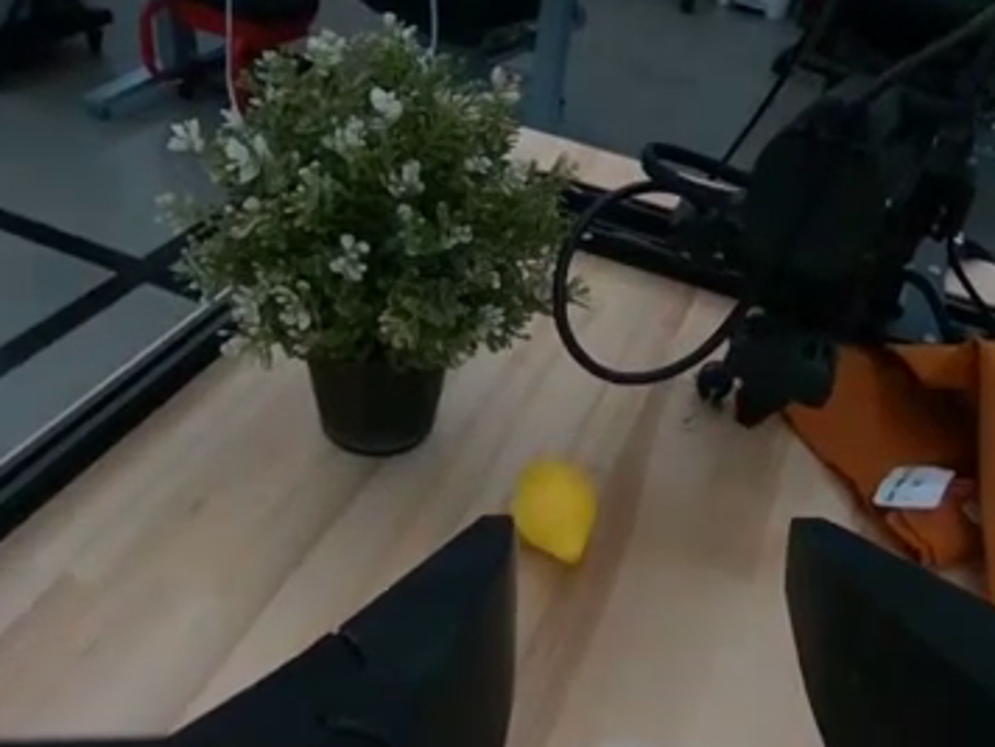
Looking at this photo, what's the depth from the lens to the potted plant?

39 cm

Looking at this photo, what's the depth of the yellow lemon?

46 cm

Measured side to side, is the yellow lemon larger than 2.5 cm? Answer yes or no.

yes

